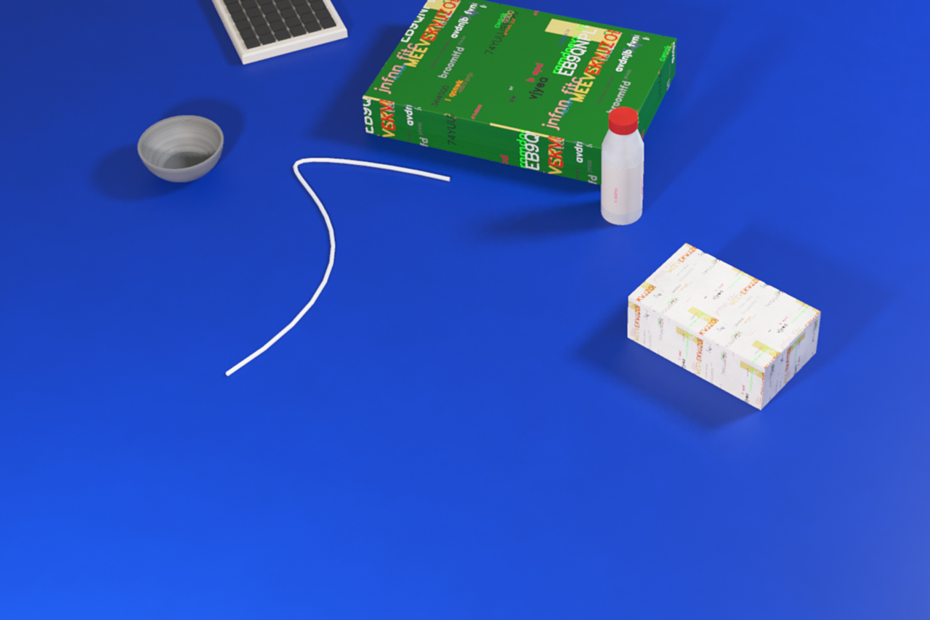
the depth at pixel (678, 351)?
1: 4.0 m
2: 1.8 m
2: 1.8 m
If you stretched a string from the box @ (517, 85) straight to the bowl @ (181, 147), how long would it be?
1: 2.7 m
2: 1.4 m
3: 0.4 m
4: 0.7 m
3: 0.4 m
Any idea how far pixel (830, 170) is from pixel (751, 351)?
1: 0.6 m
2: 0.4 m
2: 0.4 m
